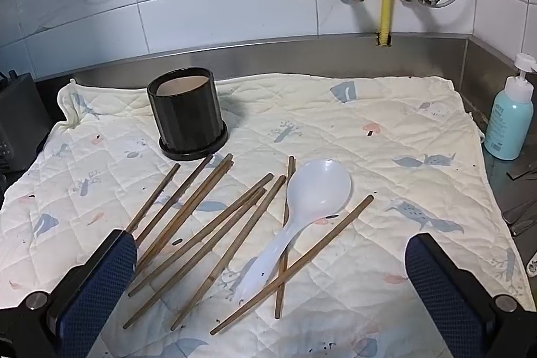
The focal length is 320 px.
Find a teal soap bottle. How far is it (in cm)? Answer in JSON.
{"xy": [511, 115], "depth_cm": 35.9}
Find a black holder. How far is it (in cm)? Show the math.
Location: (193, 131)
Edges: (156, 123), (219, 105)
Size in pixels = √((219 − 156)² + (123 − 105)²) = 66 px
Real size ≈ 9.8 cm
Distance from the camera = focal length × real size / size in pixels = 320 × 9.8 / 66 = 47.5 cm
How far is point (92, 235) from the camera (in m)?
0.356
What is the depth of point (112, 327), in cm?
25.0
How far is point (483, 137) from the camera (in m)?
0.401
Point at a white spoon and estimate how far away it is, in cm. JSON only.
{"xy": [320, 186], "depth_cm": 39.5}
